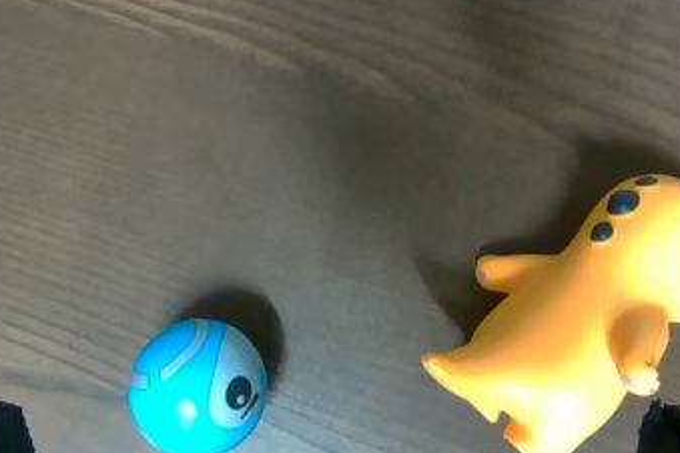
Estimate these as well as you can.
Does the blue ball surpass 0.09 m in width? Yes or no?
Answer:
no
